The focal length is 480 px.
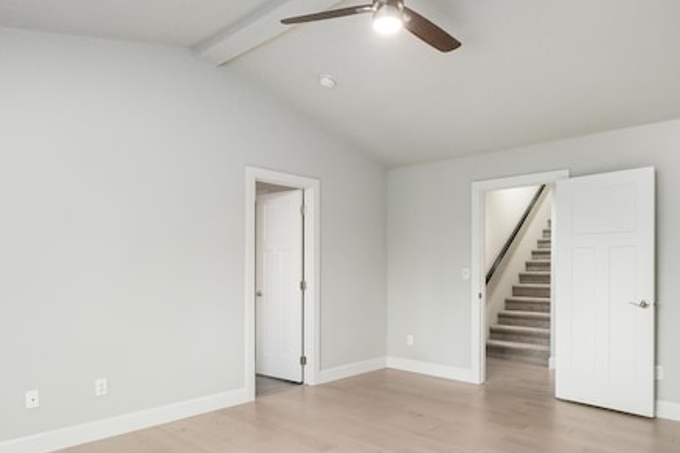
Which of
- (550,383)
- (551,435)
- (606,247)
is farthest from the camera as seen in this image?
(550,383)

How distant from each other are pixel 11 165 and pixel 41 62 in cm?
73

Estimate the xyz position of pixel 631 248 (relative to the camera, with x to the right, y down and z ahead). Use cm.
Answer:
(240, 19, 385)

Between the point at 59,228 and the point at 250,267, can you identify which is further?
the point at 250,267

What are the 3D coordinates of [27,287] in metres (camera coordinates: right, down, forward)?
(-2.05, 0.41, 3.24)

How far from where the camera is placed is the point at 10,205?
3235mm

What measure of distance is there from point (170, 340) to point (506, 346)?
14.3 ft

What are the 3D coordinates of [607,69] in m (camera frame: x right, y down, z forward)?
(1.89, -1.10, 3.40)

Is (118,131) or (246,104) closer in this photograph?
(118,131)

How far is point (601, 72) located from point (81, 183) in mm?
3775

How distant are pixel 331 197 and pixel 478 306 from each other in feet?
6.46

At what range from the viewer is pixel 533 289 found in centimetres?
696

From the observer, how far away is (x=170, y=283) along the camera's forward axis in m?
3.93

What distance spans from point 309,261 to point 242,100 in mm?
1694

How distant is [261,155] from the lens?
4640 millimetres

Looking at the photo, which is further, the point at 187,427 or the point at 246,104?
the point at 246,104

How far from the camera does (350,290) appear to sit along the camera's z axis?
17.7ft

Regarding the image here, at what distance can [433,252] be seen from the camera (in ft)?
17.9

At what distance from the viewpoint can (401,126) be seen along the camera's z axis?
4.84 m

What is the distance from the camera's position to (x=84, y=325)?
3.47 m

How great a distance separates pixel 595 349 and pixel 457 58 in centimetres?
270

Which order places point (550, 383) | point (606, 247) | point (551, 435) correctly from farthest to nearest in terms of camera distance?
point (550, 383), point (606, 247), point (551, 435)

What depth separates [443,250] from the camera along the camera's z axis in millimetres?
5385
